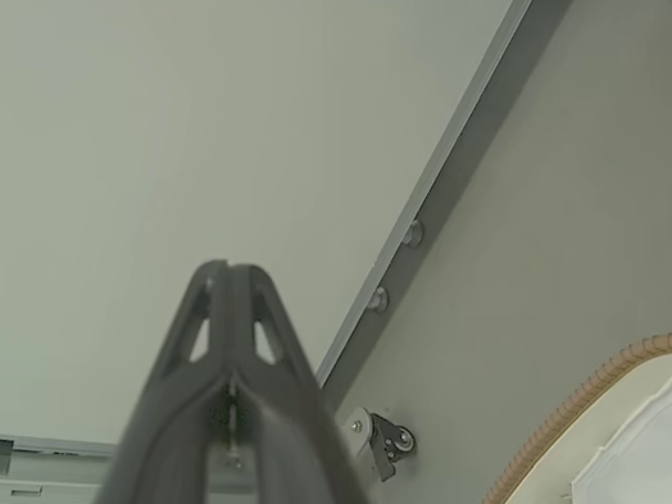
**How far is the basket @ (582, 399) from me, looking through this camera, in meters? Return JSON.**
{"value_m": 0.443}

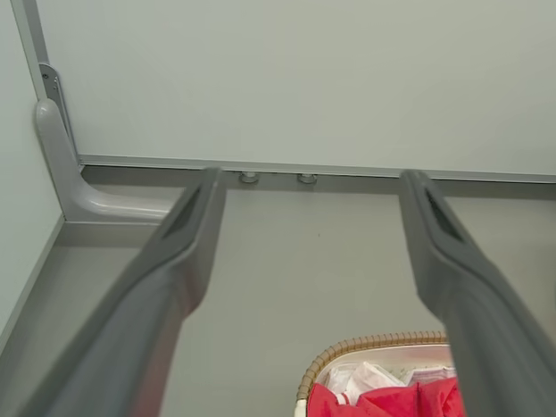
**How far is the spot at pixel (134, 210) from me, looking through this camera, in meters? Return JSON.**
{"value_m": 0.637}

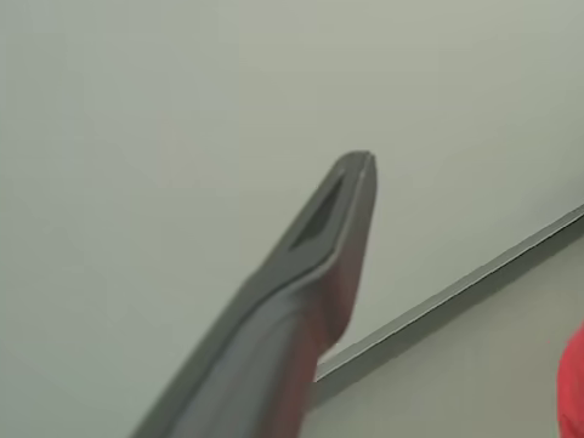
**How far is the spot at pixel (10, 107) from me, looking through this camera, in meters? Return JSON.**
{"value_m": 0.529}

